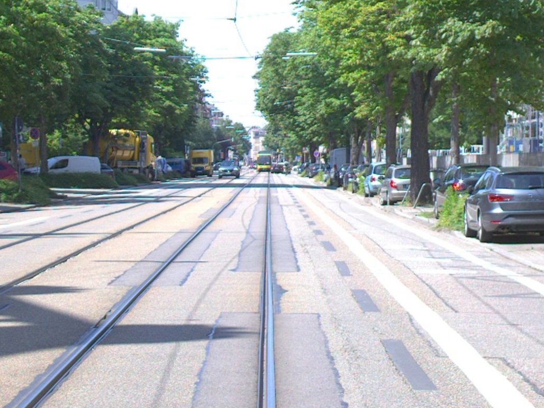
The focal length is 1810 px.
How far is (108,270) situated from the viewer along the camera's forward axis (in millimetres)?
23443

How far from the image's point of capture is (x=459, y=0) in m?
39.9

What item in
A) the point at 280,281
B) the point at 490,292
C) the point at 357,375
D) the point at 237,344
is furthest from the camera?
the point at 280,281

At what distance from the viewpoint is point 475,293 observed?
20.4 metres

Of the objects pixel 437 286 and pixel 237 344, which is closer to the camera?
pixel 237 344

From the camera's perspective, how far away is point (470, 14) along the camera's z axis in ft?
130

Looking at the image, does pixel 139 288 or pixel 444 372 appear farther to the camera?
pixel 139 288

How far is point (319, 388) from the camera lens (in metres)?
12.1

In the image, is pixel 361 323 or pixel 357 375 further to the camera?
pixel 361 323

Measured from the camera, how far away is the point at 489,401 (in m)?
11.5

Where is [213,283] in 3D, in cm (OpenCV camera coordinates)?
(-69, 93, 2138)

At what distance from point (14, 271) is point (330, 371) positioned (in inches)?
438

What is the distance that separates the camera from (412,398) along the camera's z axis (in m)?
11.4

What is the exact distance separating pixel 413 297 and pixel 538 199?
1450 cm

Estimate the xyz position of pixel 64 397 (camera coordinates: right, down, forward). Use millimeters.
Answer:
(-1322, 1227, 11595)

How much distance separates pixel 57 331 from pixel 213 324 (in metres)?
1.56

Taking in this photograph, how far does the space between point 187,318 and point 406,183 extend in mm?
47333

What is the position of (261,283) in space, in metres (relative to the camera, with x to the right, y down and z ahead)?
(-0.13, 0.92, 21.21)

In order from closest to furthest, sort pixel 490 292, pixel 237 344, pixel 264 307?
pixel 237 344 < pixel 264 307 < pixel 490 292

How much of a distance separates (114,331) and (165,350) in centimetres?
151

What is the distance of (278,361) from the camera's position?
13909 millimetres

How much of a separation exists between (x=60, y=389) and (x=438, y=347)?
152 inches

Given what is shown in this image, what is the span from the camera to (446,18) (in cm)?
4018
